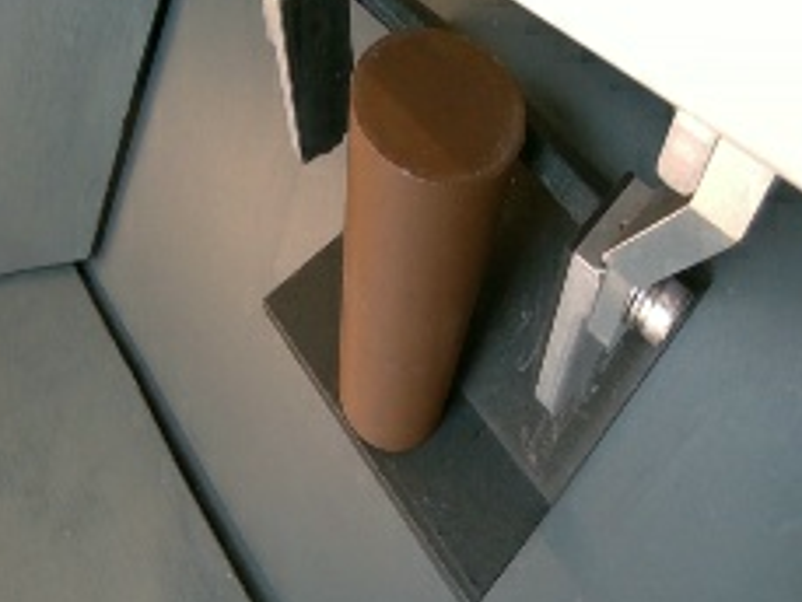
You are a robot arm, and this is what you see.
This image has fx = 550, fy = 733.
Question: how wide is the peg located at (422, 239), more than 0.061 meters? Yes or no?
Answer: no

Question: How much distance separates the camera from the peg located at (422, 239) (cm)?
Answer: 12.3

